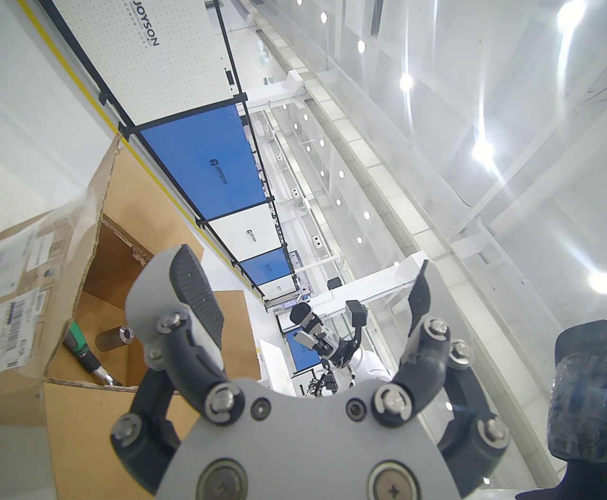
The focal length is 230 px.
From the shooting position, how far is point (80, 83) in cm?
153.4

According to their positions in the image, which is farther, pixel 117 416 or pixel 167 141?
pixel 167 141

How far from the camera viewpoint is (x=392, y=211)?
641.9 cm

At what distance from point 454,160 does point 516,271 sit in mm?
2703

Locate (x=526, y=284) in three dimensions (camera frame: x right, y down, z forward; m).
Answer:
(4.381, 0.700, 4.329)

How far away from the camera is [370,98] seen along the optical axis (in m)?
6.488

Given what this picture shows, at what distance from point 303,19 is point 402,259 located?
9.224 metres

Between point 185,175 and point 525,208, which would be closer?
point 185,175

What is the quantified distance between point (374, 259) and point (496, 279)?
3.814m

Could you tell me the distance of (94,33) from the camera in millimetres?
1407

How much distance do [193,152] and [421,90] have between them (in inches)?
211.34

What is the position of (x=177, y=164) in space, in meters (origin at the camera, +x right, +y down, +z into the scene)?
(-1.497, -0.979, 2.503)

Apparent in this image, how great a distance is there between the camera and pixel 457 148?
482.8cm

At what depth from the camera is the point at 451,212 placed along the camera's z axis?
544.6 cm

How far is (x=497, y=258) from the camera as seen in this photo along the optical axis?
477.6cm

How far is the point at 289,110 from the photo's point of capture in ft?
29.792

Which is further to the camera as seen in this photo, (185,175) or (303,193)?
(303,193)

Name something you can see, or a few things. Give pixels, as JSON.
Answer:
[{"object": "paper label", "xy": [23, 303]}]
